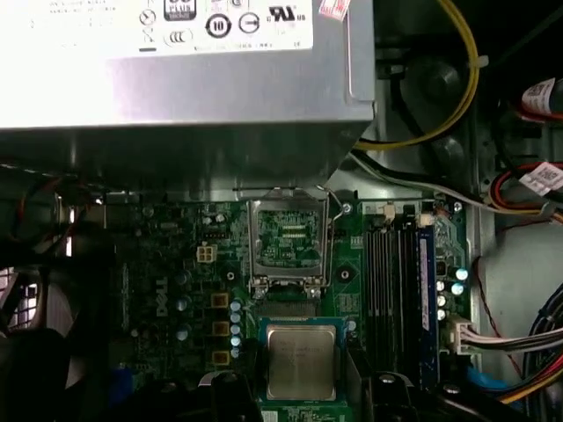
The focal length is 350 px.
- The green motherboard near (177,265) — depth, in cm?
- Approximately 23.1 cm.
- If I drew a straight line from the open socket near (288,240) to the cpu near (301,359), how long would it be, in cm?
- Close to 9.4 cm.
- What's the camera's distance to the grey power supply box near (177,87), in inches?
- I'd estimate 3.6 in.
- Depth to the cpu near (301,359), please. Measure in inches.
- The camera is 5.8 in from the cpu near (301,359).
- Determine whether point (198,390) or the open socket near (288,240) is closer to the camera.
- Point (198,390), by the look of it.
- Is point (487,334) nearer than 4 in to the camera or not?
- nope
